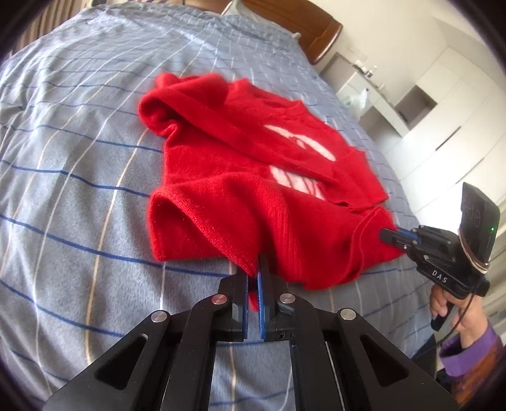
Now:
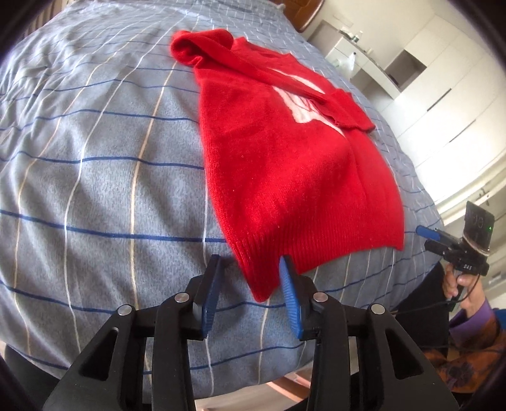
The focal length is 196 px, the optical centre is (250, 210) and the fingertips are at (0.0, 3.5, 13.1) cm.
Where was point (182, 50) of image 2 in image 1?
[152, 114]
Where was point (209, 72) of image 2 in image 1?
[184, 152]
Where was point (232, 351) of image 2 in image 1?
out of view
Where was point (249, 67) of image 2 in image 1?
[242, 139]
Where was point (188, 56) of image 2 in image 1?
[160, 123]
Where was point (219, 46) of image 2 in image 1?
[201, 108]
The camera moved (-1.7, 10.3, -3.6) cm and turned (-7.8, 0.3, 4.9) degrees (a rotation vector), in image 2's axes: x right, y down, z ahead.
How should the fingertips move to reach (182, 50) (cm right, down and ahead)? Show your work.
In image 1: (152, 114)
Lens distortion: too large to triangulate
Depth ≈ 18.3 cm
Right of the camera ≈ -9.1 cm
Down from the camera ≈ -21.2 cm
Offset = (right, down, depth) - fingertips = (-9.1, -21.2, 18.3) - (0.0, 3.5, 13.1) = (-9.1, -24.7, 5.2) cm
Would the fingertips close on that exact spot? no
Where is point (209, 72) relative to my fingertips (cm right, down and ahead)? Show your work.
In image 1: (184, 152)
Lens distortion: too large to triangulate
Depth ≈ 19.5 cm
Right of the camera ≈ -5.0 cm
Down from the camera ≈ -17.1 cm
Offset = (right, down, depth) - fingertips = (-5.0, -17.1, 19.5) - (0.0, 3.5, 13.1) = (-5.0, -20.6, 6.4) cm
Would the fingertips close on that exact spot? no
